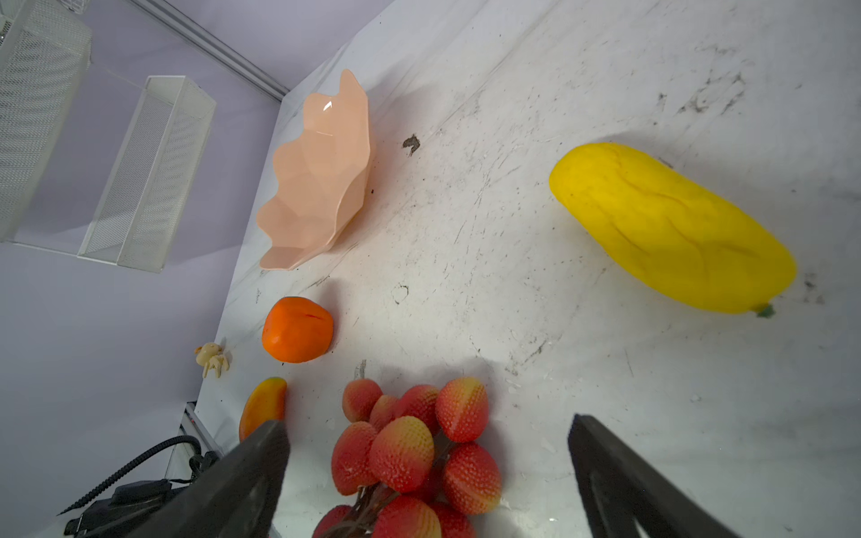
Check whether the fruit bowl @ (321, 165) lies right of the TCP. No.
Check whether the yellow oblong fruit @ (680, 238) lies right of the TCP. Yes.
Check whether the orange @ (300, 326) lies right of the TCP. No.
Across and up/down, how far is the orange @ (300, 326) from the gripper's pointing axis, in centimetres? Left: 13.2 centimetres, down: 12.1 centimetres.
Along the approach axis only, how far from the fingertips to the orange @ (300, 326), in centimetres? 20.4 centimetres.
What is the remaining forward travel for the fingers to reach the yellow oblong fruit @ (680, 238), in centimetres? 6.0 centimetres.
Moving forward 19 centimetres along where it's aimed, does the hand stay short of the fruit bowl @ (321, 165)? Yes.
